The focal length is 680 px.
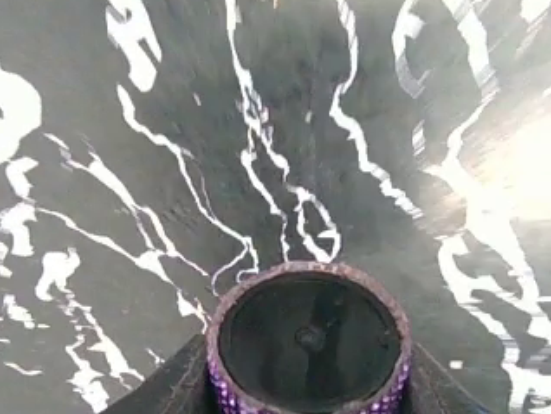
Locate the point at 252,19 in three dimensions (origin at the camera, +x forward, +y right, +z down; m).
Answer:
(0.213, -0.007, -0.056)

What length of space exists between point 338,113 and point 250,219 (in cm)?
4.6

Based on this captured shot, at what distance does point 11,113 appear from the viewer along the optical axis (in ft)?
0.763

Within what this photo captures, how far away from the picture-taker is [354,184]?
22.3 centimetres

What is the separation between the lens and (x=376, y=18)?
20.8 cm

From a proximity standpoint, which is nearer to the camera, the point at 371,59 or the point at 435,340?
the point at 371,59

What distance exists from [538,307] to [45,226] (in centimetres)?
17.3

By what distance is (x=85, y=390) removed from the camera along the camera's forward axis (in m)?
0.261

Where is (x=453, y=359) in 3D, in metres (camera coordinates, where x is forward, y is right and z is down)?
(0.236, 0.064, 0.055)

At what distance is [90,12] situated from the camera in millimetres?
220

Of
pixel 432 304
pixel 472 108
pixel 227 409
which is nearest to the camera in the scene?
pixel 227 409

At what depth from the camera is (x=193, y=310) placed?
0.802ft

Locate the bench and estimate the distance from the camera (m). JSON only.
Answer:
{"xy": [35, 109], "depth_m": 0.231}

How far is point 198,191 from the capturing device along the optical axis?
0.759ft

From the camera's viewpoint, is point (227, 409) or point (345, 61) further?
point (345, 61)

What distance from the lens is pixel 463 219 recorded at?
8.71 inches

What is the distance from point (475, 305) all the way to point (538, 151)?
0.056 meters
